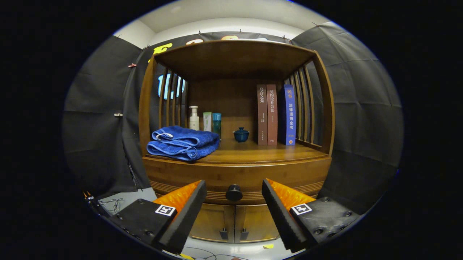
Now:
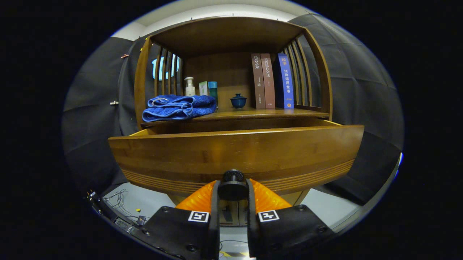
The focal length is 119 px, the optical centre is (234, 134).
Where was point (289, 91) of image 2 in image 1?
[292, 127]
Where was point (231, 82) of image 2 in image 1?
[235, 112]
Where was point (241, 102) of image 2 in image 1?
[244, 137]
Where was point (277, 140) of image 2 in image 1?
hidden
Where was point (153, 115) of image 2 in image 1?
[157, 149]
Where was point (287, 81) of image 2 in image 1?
[291, 117]
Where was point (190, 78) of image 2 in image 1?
[194, 107]
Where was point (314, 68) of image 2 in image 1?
[318, 93]
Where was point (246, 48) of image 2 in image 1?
[253, 75]
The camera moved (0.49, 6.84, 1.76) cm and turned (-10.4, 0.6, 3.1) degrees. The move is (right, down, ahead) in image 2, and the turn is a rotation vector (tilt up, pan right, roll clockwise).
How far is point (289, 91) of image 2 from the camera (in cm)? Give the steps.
Match in image 1: (292, 127)
Lens distortion: too large to triangulate
Depth by eye ≈ 38.2 cm
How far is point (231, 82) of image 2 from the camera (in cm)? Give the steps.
Match in image 1: (235, 112)
Lens distortion: too large to triangulate
Depth by eye ≈ 54.2 cm
